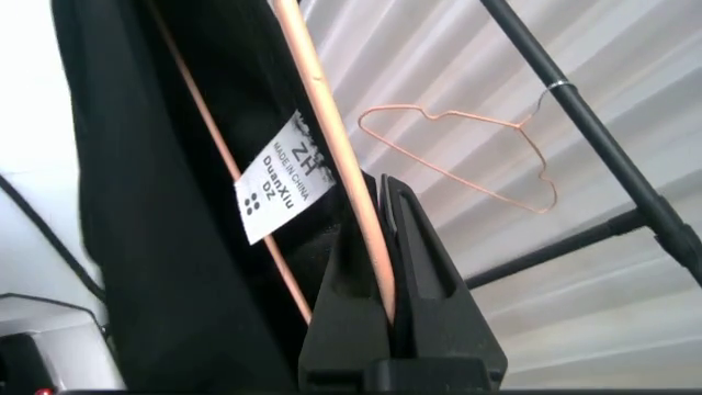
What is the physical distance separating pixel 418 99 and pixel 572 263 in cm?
78.6

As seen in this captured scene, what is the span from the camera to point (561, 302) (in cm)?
117.4

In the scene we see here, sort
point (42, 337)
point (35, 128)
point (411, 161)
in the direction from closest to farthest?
point (42, 337) < point (35, 128) < point (411, 161)

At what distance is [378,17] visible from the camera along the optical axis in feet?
4.654

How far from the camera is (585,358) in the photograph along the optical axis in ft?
3.757

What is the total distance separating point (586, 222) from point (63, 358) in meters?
1.345

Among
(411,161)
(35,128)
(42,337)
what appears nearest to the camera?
(42,337)

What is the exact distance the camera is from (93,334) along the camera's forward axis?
0.755 metres

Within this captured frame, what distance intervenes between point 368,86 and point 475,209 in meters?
0.708

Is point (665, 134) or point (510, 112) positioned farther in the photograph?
point (510, 112)

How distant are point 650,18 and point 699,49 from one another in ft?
0.398

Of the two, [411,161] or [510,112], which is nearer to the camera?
[510,112]

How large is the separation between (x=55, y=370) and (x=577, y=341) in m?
1.429

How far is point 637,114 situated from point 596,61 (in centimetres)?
16.9

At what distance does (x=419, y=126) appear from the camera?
1.426 metres

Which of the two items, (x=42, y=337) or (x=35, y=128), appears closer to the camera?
(x=42, y=337)

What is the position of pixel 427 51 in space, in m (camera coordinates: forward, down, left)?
(1.307, -0.535, -0.294)

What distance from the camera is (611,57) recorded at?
0.875 meters

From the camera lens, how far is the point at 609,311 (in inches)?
41.82

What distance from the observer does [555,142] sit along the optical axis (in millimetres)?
1051

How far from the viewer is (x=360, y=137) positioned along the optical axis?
1.623 m

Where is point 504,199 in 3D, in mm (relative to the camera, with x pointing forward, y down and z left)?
(1208, 12, -535)

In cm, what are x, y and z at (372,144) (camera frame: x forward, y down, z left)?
(163.2, -23.6, -11.4)
